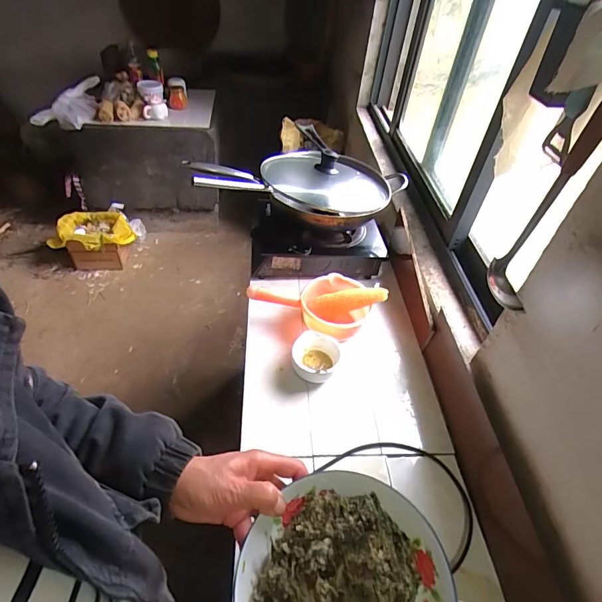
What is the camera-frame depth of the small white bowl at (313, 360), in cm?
89.4
